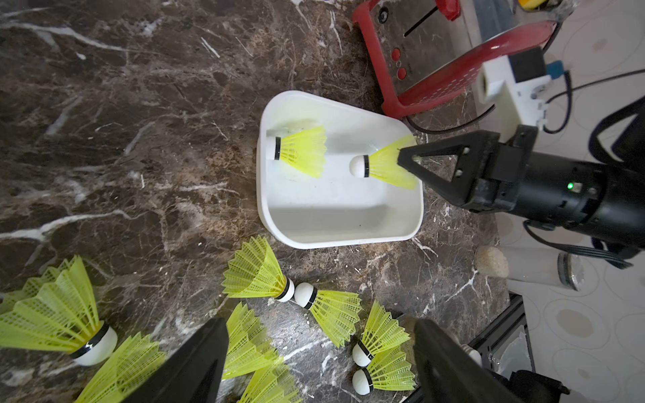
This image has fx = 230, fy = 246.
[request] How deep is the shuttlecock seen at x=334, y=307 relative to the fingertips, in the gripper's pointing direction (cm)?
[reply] about 12.9 cm
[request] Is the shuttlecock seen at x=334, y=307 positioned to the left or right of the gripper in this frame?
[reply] right
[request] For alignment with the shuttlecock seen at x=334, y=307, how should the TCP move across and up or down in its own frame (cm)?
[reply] right 1.9 cm; down 14.4 cm
